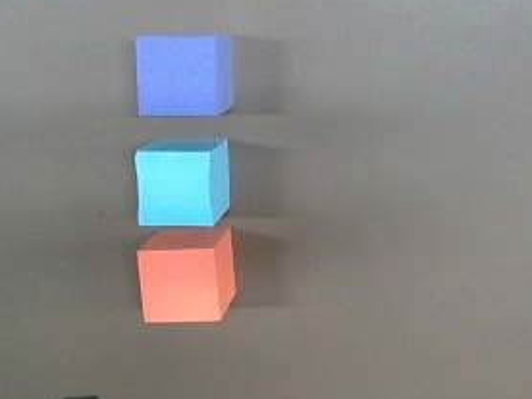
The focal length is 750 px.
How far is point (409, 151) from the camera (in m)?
0.62
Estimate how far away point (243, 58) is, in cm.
61.6
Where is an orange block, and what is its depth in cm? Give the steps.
Pixel: (186, 266)
Edges: (140, 276), (234, 273)
Size in the image = sqrt((234 - 140)**2 + (276 - 273)**2) = 94 px
Physical size ~ 7.5 cm
Distance from the camera = focal length * physical size / size in the image = 750 * 7.5 / 94 = 59.8 cm
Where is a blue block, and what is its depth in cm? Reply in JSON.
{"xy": [182, 172], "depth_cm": 56.8}
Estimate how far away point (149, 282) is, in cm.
59.0
